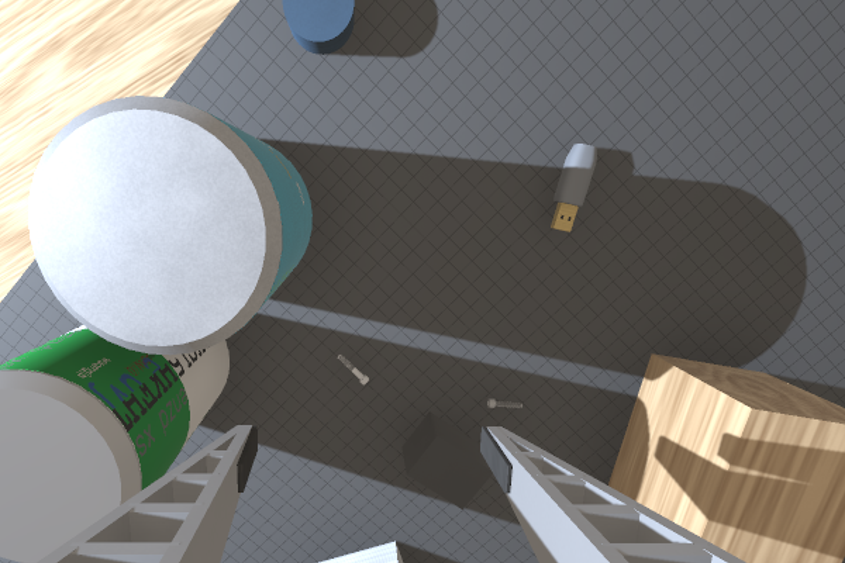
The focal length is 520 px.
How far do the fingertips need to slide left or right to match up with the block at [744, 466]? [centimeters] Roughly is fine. right 15 cm
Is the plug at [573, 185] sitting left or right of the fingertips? right
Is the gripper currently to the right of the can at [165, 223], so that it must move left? yes
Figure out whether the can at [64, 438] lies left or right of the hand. left
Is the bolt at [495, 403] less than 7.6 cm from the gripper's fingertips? no
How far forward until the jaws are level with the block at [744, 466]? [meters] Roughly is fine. ~0.03 m
